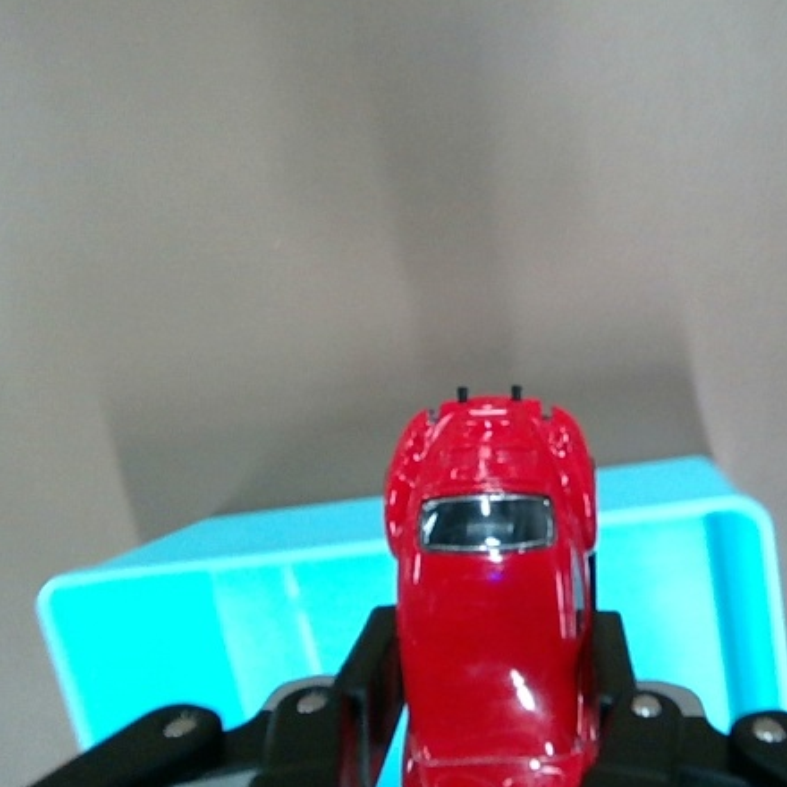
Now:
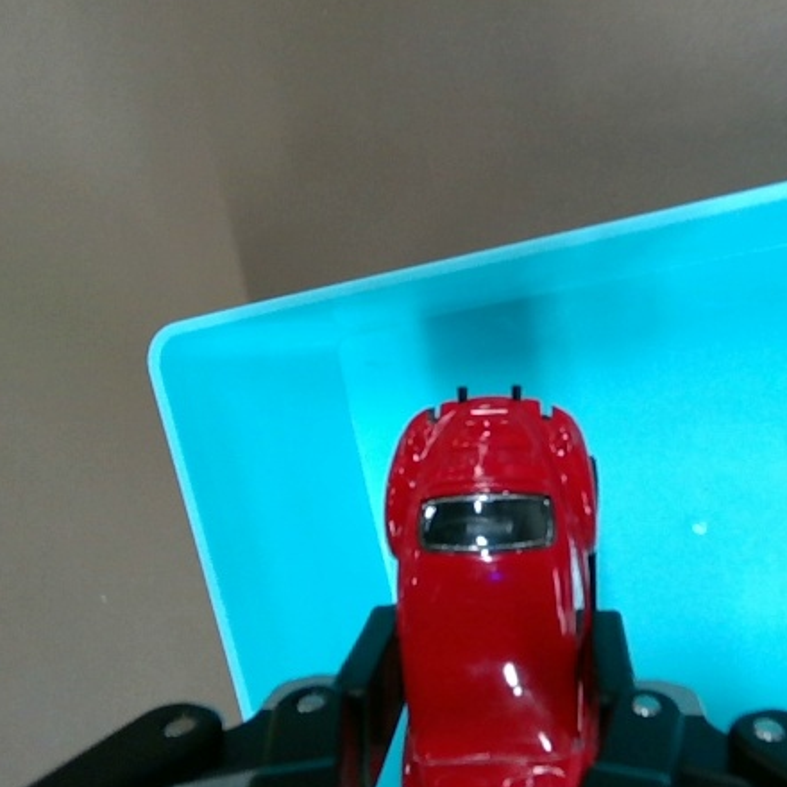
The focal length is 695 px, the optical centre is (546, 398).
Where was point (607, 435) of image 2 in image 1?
hidden
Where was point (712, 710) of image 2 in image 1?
hidden
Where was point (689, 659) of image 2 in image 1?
hidden
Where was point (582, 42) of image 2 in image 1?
[394, 312]
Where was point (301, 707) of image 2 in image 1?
on the gripper
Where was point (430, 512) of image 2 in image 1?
moved
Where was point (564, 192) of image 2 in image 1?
[383, 415]
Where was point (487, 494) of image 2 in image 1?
moved
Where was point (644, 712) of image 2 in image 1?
on the gripper
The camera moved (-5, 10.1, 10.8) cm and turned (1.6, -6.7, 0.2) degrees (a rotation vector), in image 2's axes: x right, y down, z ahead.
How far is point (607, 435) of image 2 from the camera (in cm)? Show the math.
Match in image 1: hidden, so can't triangulate
Depth by eye ≈ 28.6 cm
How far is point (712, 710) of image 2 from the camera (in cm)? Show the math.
Match in image 1: hidden, so can't triangulate
Depth by eye ≈ 29.3 cm
